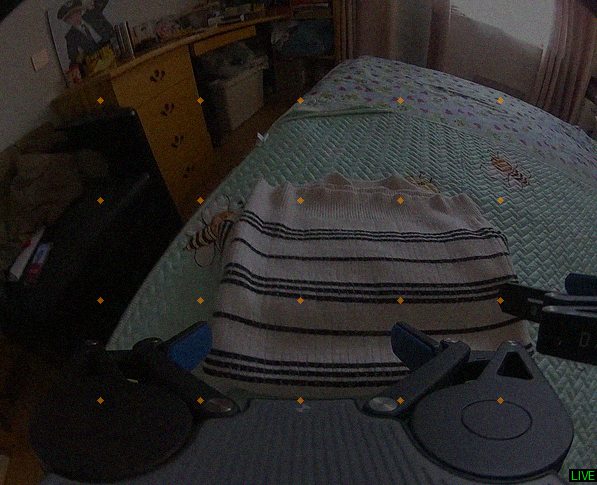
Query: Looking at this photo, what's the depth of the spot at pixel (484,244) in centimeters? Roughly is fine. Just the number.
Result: 32
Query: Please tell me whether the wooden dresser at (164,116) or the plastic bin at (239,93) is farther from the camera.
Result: plastic bin
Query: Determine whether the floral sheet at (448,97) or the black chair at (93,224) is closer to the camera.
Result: black chair
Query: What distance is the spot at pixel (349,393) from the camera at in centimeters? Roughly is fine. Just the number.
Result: 24
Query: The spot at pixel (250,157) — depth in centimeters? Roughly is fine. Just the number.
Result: 54
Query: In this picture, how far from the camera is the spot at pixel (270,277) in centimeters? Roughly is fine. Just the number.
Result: 31
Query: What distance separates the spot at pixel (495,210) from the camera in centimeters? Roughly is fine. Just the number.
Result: 44
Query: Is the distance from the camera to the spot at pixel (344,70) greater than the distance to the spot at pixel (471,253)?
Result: yes
